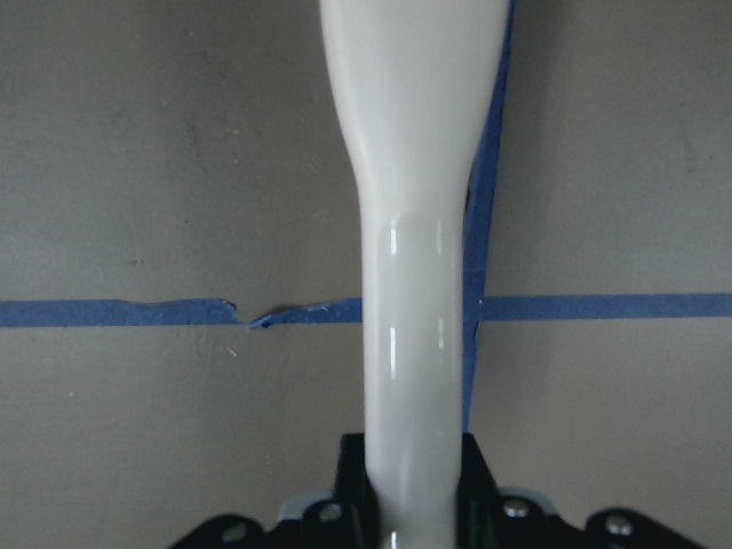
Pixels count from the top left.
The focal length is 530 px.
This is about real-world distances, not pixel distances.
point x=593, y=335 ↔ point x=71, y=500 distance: 0.22m
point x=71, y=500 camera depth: 0.21m
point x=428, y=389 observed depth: 0.12m
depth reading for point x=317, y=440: 0.21m
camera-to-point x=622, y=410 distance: 0.22m
